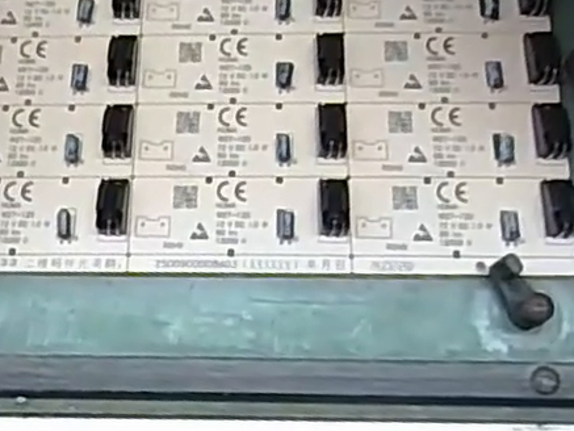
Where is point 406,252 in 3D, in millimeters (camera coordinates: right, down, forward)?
(34, 11, 238)

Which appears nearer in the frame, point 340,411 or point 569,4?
point 340,411

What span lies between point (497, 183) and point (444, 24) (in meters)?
0.05

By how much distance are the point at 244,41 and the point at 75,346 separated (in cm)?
10.7

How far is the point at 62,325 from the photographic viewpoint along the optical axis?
23.0 centimetres

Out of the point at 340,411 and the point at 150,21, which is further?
the point at 150,21

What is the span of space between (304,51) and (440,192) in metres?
0.06

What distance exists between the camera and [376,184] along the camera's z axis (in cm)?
24.3

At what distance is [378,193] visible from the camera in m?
0.24

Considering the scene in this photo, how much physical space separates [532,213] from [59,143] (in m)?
0.14

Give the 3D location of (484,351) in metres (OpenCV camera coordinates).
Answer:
(0.054, 0.037, 0.232)

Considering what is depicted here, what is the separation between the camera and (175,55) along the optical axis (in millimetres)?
252

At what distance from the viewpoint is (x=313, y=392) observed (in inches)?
8.57

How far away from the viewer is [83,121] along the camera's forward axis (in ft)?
0.80

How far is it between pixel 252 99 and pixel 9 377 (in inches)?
4.26

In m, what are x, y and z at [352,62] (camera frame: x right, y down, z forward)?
(0.020, -0.048, 0.252)

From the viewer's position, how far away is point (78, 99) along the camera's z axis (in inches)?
9.73

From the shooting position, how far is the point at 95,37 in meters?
0.25

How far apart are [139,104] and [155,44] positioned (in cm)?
2.1

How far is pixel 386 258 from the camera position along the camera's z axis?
0.24m
